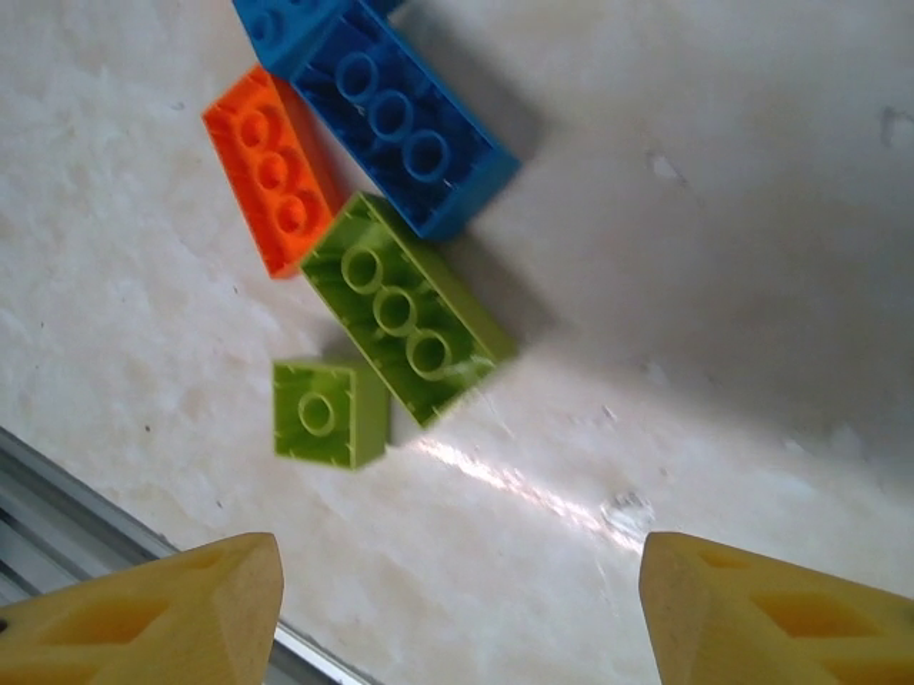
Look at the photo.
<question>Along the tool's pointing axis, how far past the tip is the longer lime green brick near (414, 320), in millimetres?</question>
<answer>75 mm</answer>
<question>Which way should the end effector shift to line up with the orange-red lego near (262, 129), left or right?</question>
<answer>Left</answer>
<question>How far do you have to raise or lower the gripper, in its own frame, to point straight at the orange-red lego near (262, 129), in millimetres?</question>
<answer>57 mm up</answer>
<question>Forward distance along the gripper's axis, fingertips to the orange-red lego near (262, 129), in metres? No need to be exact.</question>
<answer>0.13 m</answer>
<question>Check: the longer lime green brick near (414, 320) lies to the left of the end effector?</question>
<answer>Yes</answer>
